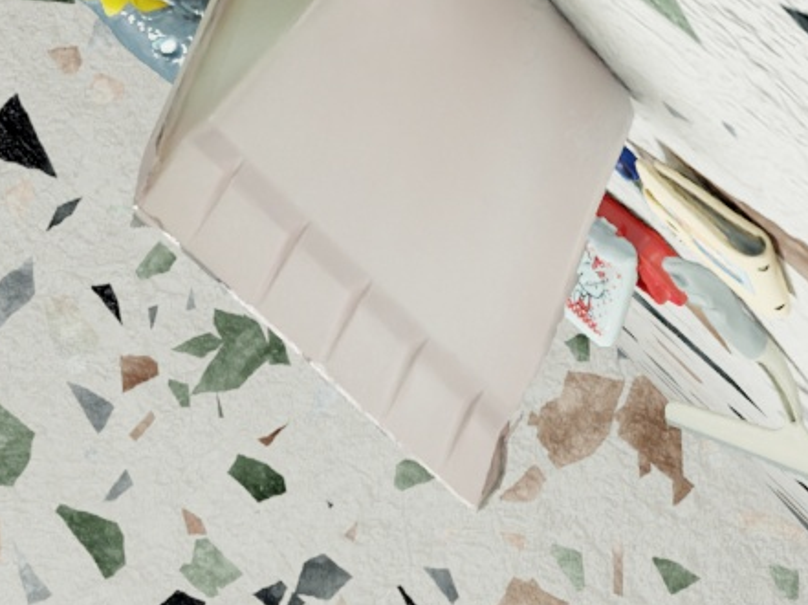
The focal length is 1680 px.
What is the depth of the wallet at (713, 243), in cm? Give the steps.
Edge pixels: (638, 176), (792, 296)
Real size ≈ 10.0 cm
Apparent size = √((792 − 638)² + (296 − 176)²) = 195 px
Distance from the camera = focal length × real size / apparent size = 1680 × 10.0 / 195 = 86.2 cm
